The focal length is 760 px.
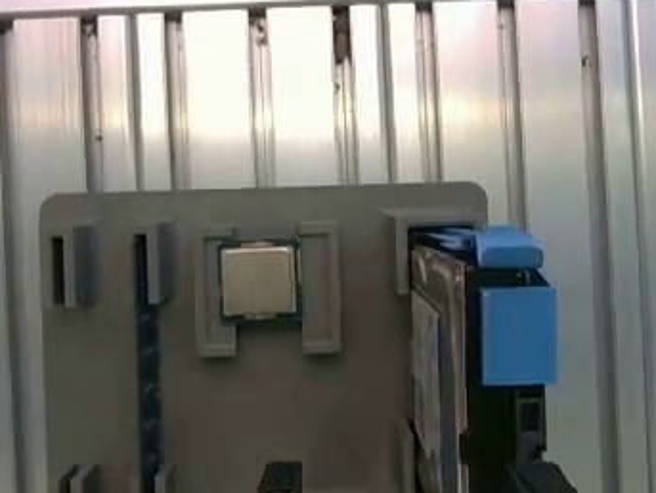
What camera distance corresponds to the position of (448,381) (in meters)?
0.231

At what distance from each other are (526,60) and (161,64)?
6.87 inches

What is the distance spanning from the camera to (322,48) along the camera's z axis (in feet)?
1.172

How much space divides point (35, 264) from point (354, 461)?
0.176 meters

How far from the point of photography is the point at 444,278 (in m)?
0.234

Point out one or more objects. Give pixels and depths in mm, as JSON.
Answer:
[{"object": "small square silver chip", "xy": [253, 281], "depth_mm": 341}, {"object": "disk", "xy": [469, 342], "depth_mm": 206}]

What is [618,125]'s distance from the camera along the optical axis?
359mm

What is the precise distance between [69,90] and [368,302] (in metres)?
0.172

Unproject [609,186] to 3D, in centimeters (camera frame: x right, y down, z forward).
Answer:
(13.6, -2.9, 36.0)

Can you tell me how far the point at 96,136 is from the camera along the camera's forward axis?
0.363m

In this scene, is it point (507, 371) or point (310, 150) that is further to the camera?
point (310, 150)

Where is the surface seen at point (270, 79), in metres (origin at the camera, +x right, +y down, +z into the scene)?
(-0.027, -0.080, 0.360)

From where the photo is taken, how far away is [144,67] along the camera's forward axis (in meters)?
0.357

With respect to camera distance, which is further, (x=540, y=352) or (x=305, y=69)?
(x=305, y=69)

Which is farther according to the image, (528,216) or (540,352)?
(528,216)

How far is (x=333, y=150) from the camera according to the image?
0.358 m

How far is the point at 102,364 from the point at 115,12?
165 mm

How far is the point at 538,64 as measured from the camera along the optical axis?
1.173ft
